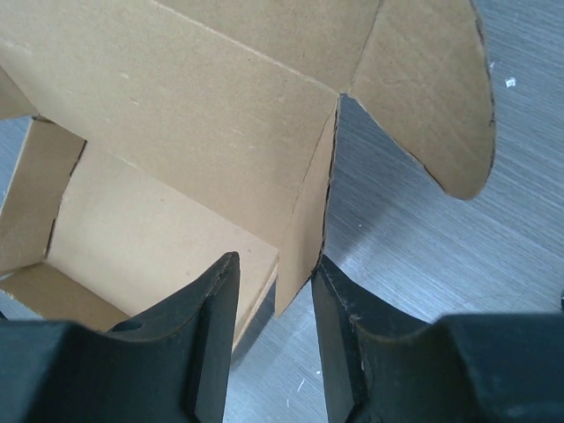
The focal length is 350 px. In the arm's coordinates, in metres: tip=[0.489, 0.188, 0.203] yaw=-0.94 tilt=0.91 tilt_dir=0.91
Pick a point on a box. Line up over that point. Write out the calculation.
Box: at (112, 233)
Where the gripper would land: (343, 232)
Offset right in the picture: about -0.261 m
Offset up in the picture: about -0.003 m
Picture right, in the arm's axes = (cos(yaw), sin(yaw)) = (cos(-0.94), sin(-0.94)) = (0.590, -0.808)
Picture up, in the arm's axes = (-sin(yaw), cos(yaw)) = (0.808, 0.590)
Move = offset right * picture right + offset up * picture up = -0.261 * (0.590, -0.808) + (-0.003) * (0.808, 0.590) = (-0.156, 0.209) m
Goal = tip + move = (0.489, 0.188) + (-0.156, 0.209) = (0.333, 0.397) m
Length of the move = sqrt((-0.156)^2 + 0.209^2) = 0.261 m
Lined up before the move (within 0.02 m)? 0.261 >= 0.02, so no
